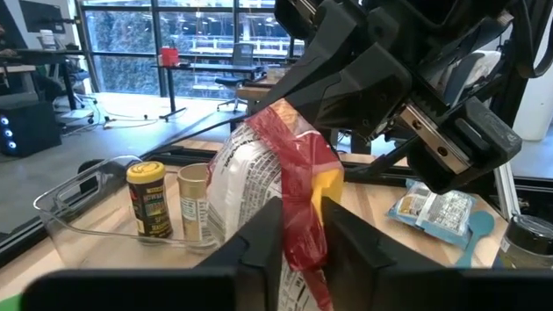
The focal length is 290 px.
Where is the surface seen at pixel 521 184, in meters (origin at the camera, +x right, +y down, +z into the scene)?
(0.514, 0.060, 0.587)

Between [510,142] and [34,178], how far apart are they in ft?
10.841

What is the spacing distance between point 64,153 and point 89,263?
11.176ft

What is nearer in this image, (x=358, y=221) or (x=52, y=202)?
(x=358, y=221)

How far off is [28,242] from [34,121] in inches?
139.79

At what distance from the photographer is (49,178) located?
252.4 cm

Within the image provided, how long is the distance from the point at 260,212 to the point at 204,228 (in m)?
0.307

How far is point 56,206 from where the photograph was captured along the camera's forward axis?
0.343m

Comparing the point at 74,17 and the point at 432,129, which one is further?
the point at 74,17

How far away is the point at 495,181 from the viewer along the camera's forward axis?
0.534 metres

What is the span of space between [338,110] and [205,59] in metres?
4.463

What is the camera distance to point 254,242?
0.069 meters

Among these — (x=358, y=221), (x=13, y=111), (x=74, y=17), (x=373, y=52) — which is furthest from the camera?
(x=74, y=17)

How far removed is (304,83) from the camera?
0.158 m

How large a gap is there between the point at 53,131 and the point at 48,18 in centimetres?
145.2

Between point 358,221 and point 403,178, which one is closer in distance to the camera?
point 358,221

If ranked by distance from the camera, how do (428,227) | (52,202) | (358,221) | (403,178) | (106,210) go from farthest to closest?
(403,178) > (106,210) > (428,227) > (52,202) > (358,221)

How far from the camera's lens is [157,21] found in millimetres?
4198

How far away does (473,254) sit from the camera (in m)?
0.405

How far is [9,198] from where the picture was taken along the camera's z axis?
219.2cm

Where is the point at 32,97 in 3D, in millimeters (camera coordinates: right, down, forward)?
(-2765, -660, 3186)

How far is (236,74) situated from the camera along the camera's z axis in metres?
4.138

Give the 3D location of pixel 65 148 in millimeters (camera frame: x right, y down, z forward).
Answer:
(-2428, -86, 3237)
